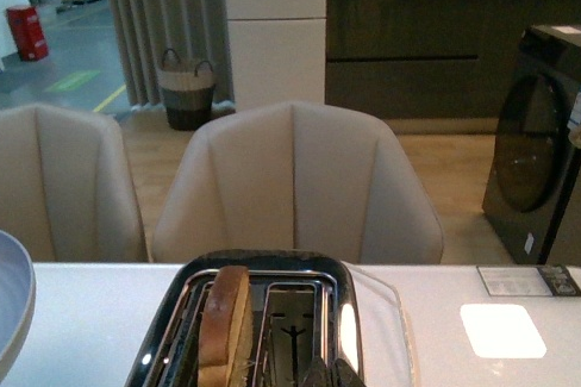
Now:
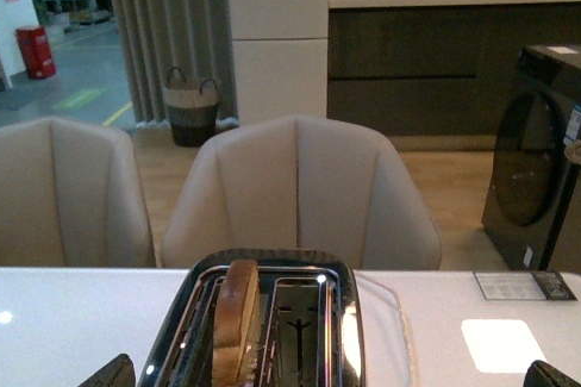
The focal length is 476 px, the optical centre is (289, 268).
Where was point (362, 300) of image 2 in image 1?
[360, 301]
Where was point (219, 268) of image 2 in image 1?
[208, 272]
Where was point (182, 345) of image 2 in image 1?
[166, 361]
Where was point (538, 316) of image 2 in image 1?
[544, 313]
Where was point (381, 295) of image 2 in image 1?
[381, 292]
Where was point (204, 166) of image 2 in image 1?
[196, 155]
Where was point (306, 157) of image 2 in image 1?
[303, 145]
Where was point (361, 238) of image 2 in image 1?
[360, 230]
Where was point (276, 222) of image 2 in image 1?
[272, 212]
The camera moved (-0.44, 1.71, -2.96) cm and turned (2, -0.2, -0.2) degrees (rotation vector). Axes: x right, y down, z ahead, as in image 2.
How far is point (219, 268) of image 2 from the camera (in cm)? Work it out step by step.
In image 1: (208, 272)
Lens distortion: small
With the camera's turn undone = (208, 272) rotated by (-2, 0.2, 0.2) degrees = (210, 288)
Parallax in y = 288 - 268 = 20 px
Pixels from centre = 288 - 268 = 20 px
Depth = (focal length · move down - pixels from centre · move ahead) / parallax = (476 · 1.71 - 20 · (-2.96)) / 20 = (813.96 - (-59.2)) / 20 = 873.16 / 20 = 43.7 cm
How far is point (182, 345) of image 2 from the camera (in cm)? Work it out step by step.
In image 1: (166, 361)
Lens distortion: small
With the camera's turn undone = (166, 361) rotated by (-2, 0.2, 0.2) degrees = (167, 378)
Parallax in y = 378 - 345 = 33 px
Pixels from centre = 378 - 268 = 110 px
Depth = (focal length · move down - pixels from centre · move ahead) / parallax = (476 · 1.71 - 110 · (-2.96)) / 33 = (813.96 - (-325.6)) / 33 = 1139.56 / 33 = 34.5 cm
